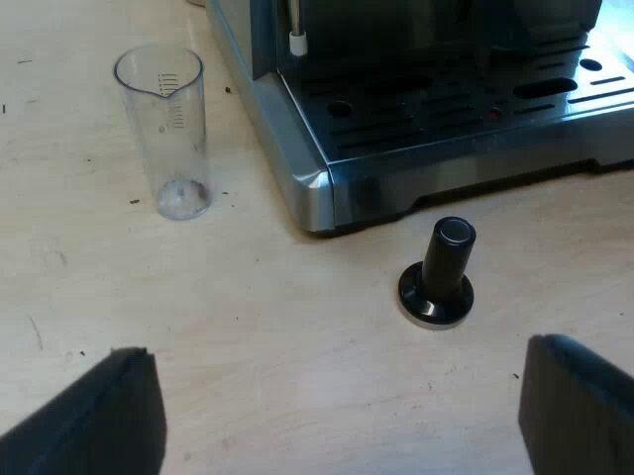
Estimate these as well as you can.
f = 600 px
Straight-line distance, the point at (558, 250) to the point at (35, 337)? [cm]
approx. 35.4cm

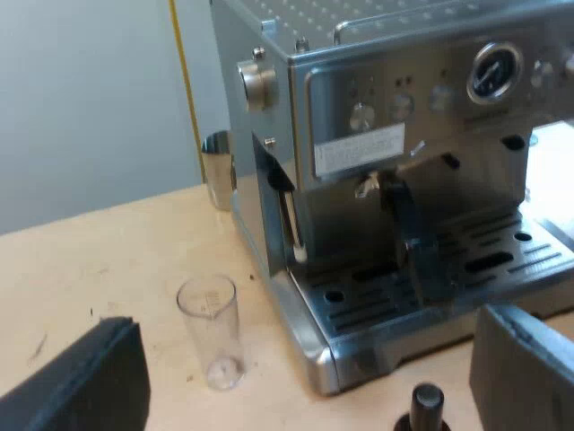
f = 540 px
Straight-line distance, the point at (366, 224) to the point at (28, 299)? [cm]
approx. 40.5cm

